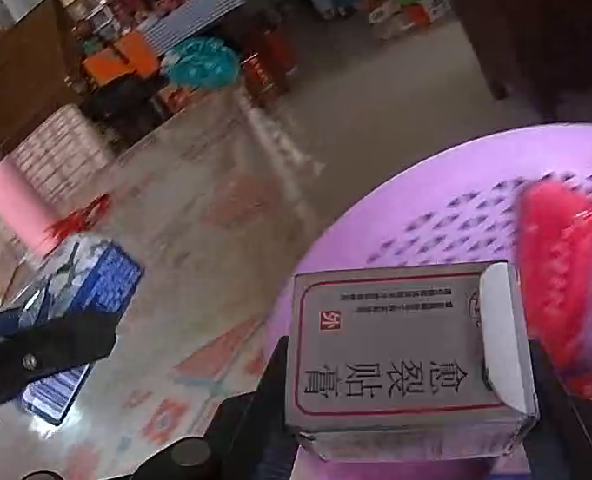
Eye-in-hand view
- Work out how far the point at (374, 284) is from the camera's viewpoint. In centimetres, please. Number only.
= 10.8
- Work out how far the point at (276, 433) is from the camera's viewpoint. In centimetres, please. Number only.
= 9.3
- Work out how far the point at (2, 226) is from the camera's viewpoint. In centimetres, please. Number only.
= 120.6
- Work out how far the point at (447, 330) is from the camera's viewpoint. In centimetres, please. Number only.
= 9.8
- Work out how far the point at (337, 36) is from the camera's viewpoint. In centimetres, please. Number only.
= 363.6
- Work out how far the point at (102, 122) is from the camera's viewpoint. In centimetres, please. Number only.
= 294.6
